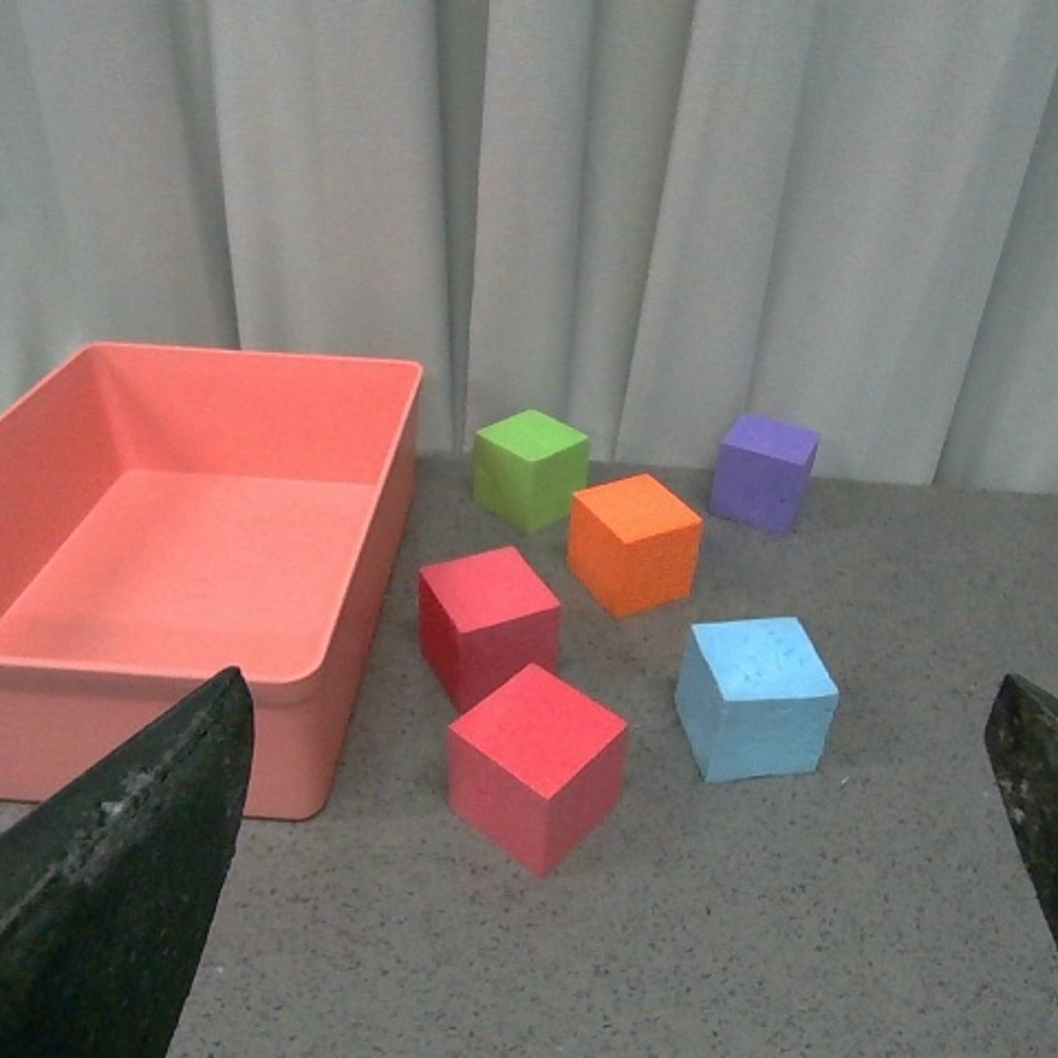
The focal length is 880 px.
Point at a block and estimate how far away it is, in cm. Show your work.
Location: (536, 750)
Endpoints: (482, 831), (585, 696)
Span in the image = √((585 - 482)² + (831 - 696)²) = 170 px
Real span ≈ 7.9 cm
Distance from the camera = focal length · real span / span in the image = 880 · 7.9 / 170 = 40.9 cm
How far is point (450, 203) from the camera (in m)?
0.640
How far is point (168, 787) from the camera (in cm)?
7.9
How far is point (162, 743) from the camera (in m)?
0.083
